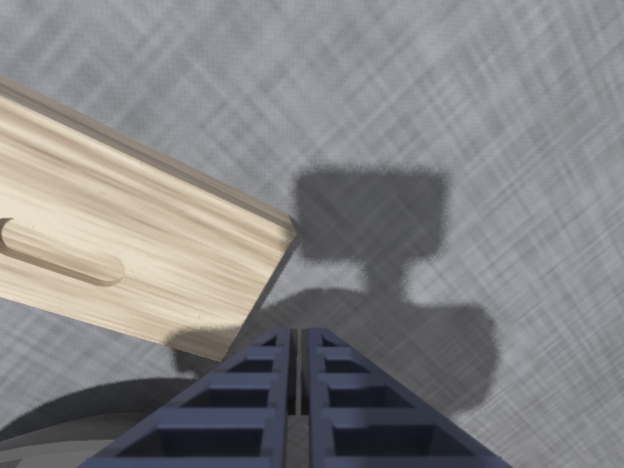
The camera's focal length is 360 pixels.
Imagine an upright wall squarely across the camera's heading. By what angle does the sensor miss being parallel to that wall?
65°
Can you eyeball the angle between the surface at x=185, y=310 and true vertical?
90°
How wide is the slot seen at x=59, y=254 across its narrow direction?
1.0 centimeters
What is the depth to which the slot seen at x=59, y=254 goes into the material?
0.3 centimeters
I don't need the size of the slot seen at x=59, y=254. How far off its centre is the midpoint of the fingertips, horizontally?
5.4 centimeters
